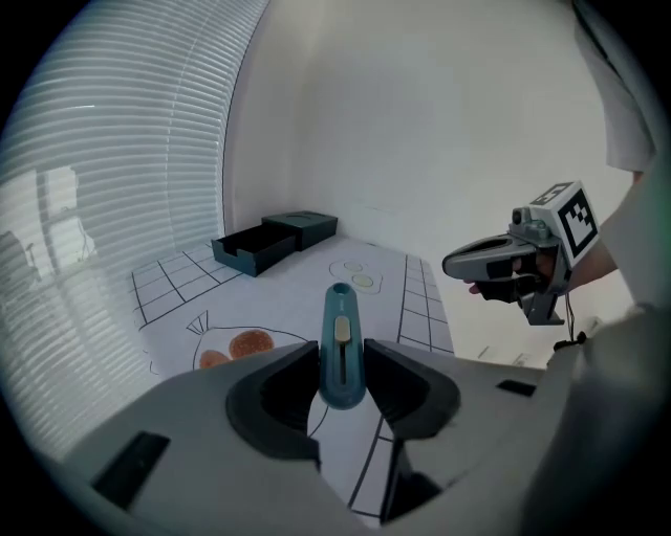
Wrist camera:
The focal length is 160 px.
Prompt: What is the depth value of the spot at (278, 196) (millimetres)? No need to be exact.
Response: 557

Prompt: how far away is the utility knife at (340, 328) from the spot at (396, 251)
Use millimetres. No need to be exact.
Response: 485

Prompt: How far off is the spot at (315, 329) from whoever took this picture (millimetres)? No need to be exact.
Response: 202

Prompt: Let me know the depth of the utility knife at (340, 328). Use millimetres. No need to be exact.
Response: 106

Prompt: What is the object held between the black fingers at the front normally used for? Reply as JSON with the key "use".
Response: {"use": "cutting things such as paper, tape or cardboard"}

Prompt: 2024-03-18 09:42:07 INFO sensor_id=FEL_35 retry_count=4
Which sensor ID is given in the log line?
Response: The sensor ID in the log line is FEL_35.

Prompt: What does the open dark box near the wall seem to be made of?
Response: Cardboard or stiff paperboard

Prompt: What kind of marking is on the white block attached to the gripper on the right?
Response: Black and white square marker patterns

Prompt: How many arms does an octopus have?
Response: Eight arms

